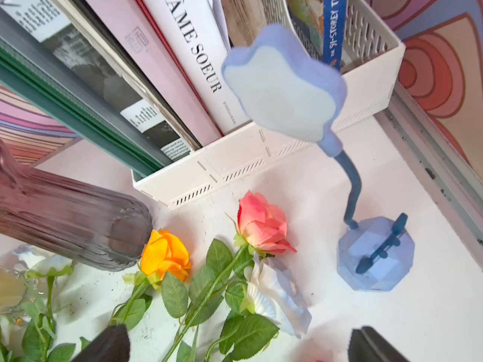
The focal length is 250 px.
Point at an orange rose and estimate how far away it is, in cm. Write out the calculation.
Location: (166, 255)
Endpoints: (142, 255), (188, 255)
Apparent size = 188 − 142 = 46 px
Real size ≈ 5.8 cm
Distance from the camera = focal length × real size ÷ apparent size = 250 × 5.8 ÷ 46 = 31.5 cm
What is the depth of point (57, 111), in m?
0.208
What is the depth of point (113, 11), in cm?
16.1
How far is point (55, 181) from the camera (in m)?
0.263
